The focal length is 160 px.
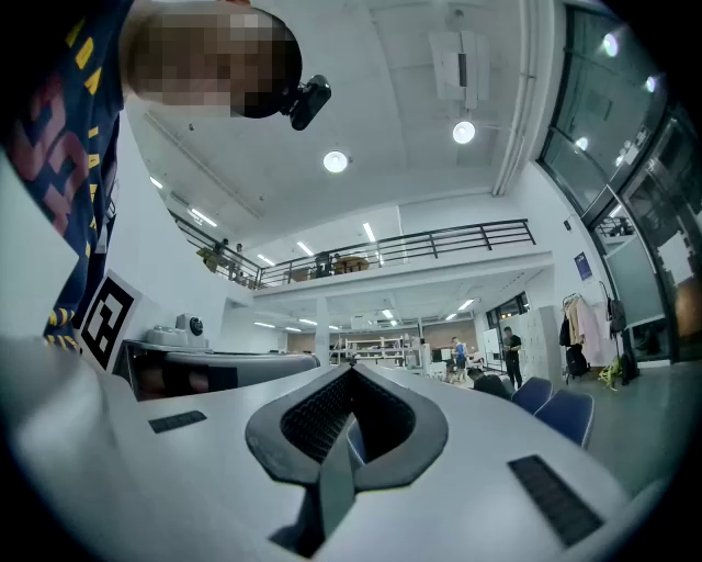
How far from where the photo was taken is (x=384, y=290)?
345.6 centimetres

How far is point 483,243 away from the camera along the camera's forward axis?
3184 millimetres

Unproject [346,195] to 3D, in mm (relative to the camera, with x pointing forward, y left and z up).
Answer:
(4669, 178, 2709)

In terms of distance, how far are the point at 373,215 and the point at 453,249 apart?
10.307 ft

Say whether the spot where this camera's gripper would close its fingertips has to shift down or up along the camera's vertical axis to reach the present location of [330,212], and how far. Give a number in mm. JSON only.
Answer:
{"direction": "up", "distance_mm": 2271}

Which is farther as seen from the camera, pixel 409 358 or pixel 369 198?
pixel 369 198

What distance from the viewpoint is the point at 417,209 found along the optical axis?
4153mm

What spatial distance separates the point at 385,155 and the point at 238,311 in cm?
672.6

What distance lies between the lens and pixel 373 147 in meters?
3.665

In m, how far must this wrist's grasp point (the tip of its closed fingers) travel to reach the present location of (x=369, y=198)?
5.080

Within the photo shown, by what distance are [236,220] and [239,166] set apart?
7.869ft

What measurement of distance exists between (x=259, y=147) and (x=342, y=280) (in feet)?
14.394

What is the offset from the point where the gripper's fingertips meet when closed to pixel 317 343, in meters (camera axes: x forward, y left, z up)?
(3.376, 0.743, -1.203)

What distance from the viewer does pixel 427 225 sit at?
3.891 metres

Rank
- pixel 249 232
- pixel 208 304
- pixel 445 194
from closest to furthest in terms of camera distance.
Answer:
pixel 208 304 → pixel 445 194 → pixel 249 232

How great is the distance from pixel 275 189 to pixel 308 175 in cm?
123.5

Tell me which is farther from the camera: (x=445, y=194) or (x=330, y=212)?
(x=330, y=212)

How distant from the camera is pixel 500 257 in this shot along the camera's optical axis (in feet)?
8.834

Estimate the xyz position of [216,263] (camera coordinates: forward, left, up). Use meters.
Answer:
(3.886, 3.783, 0.603)

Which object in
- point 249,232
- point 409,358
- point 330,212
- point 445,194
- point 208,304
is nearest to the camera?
point 208,304

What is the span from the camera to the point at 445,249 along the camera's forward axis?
3455mm

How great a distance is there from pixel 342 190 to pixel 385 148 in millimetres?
1739

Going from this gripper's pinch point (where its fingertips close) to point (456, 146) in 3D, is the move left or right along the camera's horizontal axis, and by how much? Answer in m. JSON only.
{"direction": "right", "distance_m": 2.823}

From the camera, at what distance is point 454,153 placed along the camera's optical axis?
3451mm

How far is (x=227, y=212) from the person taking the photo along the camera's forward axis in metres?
5.271

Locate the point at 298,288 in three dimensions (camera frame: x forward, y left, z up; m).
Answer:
(4.070, 1.334, -0.067)

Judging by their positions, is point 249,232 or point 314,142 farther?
point 249,232
